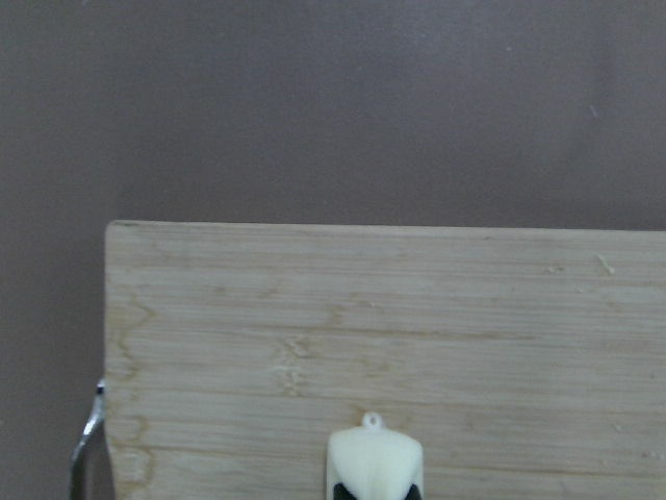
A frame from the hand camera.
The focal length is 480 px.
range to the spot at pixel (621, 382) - 0.172 m
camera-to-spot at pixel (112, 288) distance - 0.185 m
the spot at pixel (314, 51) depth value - 0.198 m
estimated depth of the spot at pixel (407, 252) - 0.177 m
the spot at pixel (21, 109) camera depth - 0.207 m
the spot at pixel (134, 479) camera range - 0.184 m
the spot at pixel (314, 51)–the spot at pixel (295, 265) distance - 0.090 m
